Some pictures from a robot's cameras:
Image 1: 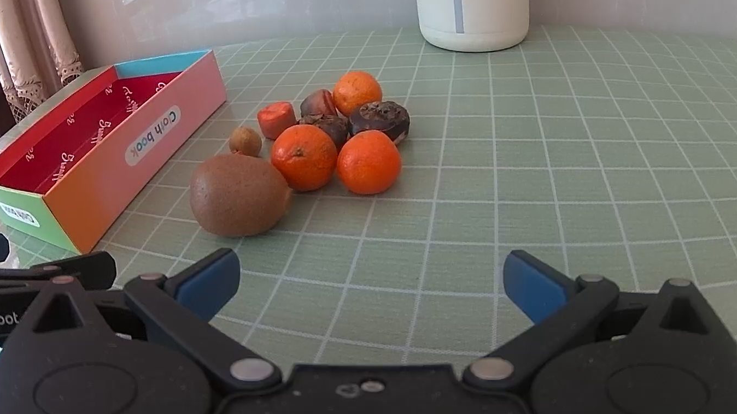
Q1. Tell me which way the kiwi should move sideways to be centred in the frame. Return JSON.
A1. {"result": "right"}

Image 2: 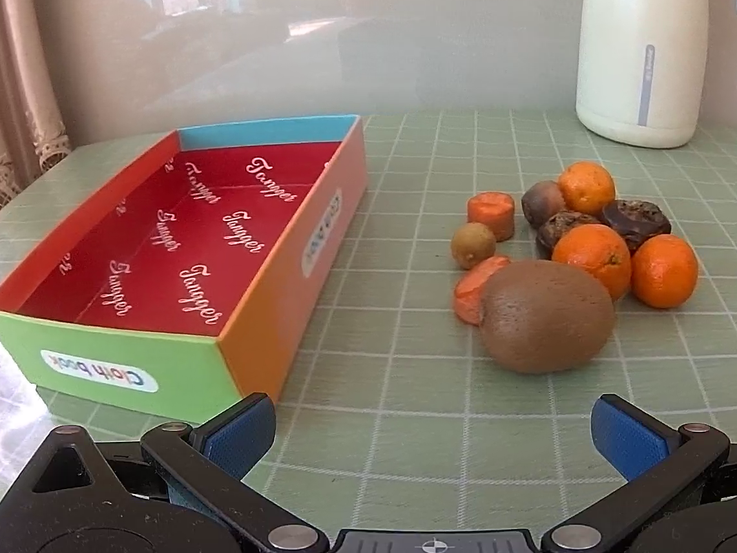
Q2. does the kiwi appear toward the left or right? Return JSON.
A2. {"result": "right"}

